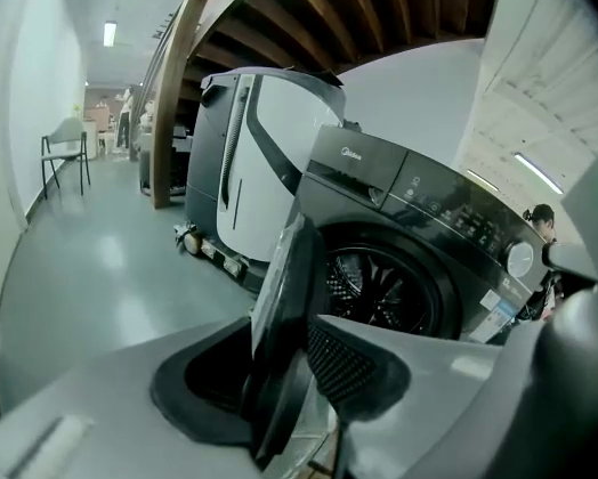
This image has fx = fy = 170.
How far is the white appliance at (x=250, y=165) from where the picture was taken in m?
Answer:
0.609
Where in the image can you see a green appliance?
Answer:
No green appliance in view.
